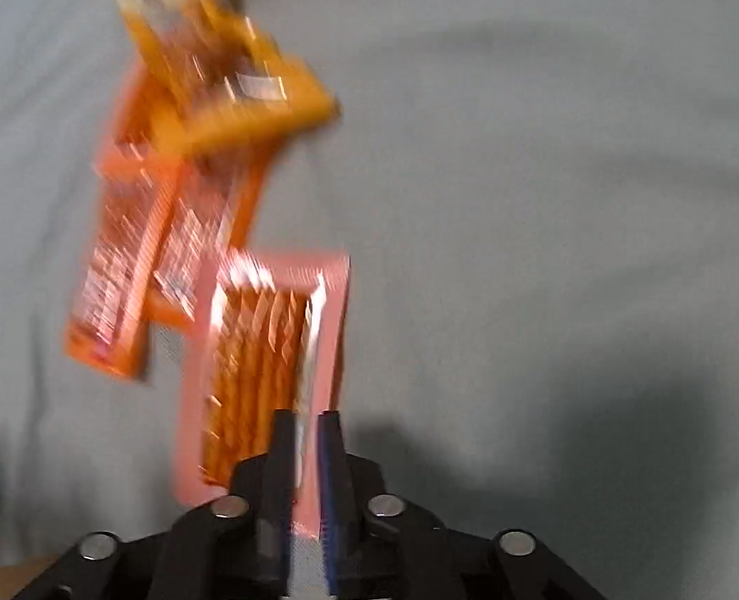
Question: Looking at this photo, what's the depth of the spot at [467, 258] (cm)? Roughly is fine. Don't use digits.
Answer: Seventeen centimetres.

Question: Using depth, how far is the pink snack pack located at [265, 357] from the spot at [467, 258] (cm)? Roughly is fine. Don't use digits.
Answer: Nine centimetres.

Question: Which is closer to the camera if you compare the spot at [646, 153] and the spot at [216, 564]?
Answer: The spot at [216, 564].

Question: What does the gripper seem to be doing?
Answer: Picking up a snack packet

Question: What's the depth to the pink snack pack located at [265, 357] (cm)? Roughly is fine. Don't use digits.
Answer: Seventeen centimetres.

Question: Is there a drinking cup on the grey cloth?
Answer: No, there is no cup in view.

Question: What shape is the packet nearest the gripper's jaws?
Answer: A flat rectangle

